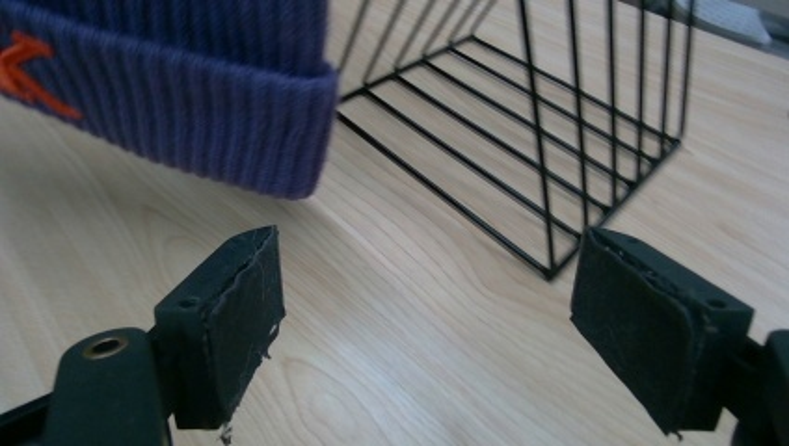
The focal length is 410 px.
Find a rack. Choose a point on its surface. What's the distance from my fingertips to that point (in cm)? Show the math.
Where the fingertips would meet: at (425, 246), depth ≈ 11.2 cm
Rack: at (505, 125), depth ≈ 28.4 cm
Forward = object depth - fingertip depth = 28.4 - 11.2 = 17.2 cm
Right of the fingertips ≈ 6.9 cm
Down from the fingertips ≈ -7.5 cm
Straight-line distance = √(forward² + right² + down²) = √(17.2² + 6.9² + (-7.5)²) = 20.0 cm
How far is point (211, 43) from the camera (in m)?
0.155
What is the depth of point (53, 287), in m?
0.200
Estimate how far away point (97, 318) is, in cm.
19.1
